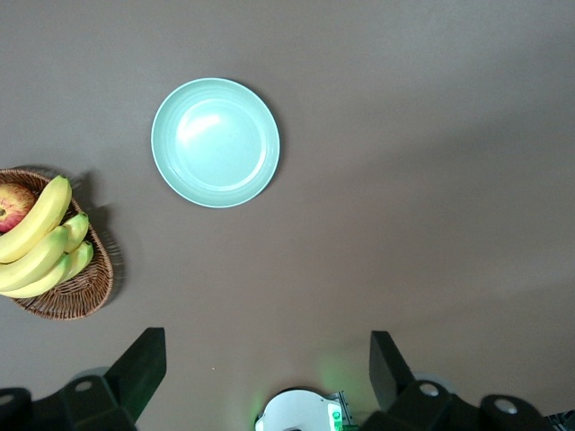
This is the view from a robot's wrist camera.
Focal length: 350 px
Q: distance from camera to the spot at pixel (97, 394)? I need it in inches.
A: 3.9 in
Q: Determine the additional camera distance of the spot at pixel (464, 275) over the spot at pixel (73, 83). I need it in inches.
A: 4.7 in
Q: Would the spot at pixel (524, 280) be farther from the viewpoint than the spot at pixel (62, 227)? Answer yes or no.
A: Yes
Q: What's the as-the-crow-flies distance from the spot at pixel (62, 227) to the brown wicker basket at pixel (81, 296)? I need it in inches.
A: 6.7 in
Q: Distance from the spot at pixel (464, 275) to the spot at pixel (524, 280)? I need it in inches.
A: 4.7 in
